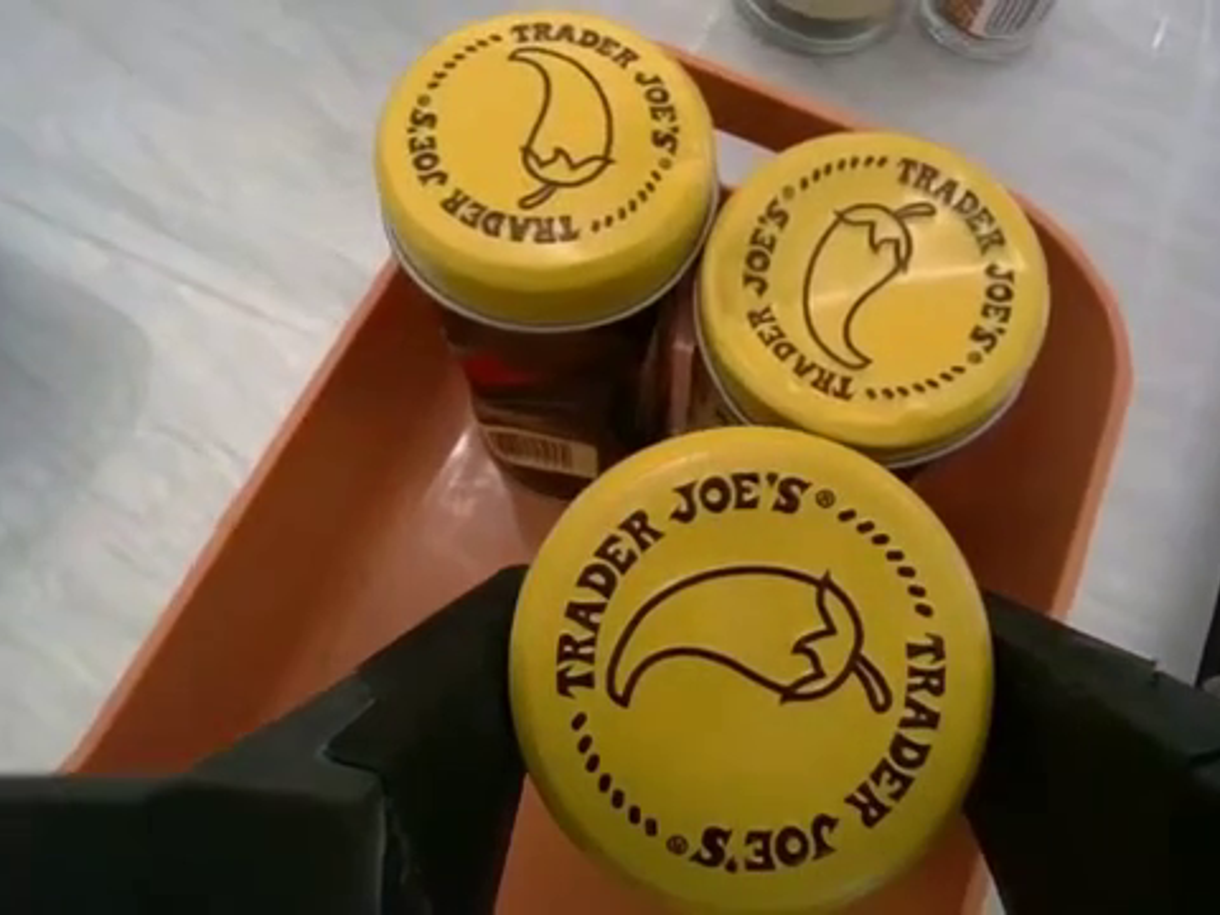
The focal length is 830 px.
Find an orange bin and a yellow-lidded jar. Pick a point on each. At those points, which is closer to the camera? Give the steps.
Orange bin: pixel (324, 545), depth ~ 18.5 cm
Yellow-lidded jar: pixel (748, 667), depth ~ 7.8 cm
Depths: 7.8 < 18.5
Closer: yellow-lidded jar
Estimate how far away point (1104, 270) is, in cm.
24.1
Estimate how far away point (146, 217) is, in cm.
22.8
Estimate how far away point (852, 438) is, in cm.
11.0
